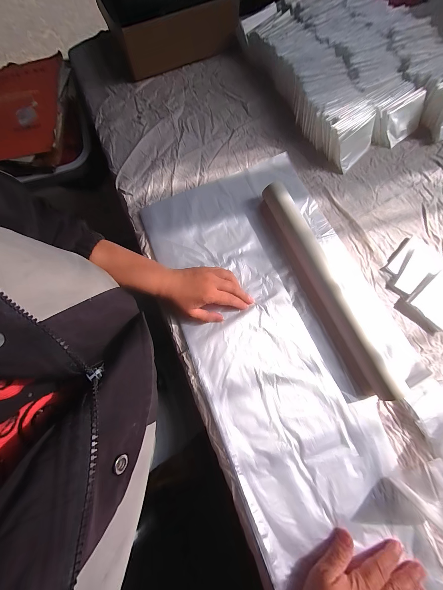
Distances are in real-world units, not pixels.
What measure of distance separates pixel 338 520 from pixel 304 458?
7.4cm

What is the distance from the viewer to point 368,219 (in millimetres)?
422

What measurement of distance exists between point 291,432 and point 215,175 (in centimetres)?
44.9

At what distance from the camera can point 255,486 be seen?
1.093 ft

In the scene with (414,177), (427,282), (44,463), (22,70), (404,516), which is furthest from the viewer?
(22,70)

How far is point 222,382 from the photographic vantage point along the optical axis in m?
0.358

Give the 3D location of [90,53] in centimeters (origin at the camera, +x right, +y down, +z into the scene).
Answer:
(-43.6, -80.3, 66.8)

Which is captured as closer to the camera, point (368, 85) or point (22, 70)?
point (368, 85)

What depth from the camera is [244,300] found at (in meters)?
0.372

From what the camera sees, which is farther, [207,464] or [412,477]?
[207,464]

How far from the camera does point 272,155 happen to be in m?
0.451

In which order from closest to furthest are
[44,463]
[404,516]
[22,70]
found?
[44,463], [404,516], [22,70]

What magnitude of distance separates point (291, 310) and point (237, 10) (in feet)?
2.169

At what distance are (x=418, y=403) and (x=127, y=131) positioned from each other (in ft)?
2.283

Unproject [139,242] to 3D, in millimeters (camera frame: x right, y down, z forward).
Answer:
(-152, -100, 409)

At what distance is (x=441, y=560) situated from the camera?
327 millimetres

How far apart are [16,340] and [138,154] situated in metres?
0.436

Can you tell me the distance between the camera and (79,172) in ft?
1.864

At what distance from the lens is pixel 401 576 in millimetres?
313

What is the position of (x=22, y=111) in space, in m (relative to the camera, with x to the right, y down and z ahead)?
(-0.470, -0.436, 0.477)

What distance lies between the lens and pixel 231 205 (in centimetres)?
42.1

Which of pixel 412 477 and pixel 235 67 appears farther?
pixel 235 67

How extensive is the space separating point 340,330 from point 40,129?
73.7 centimetres
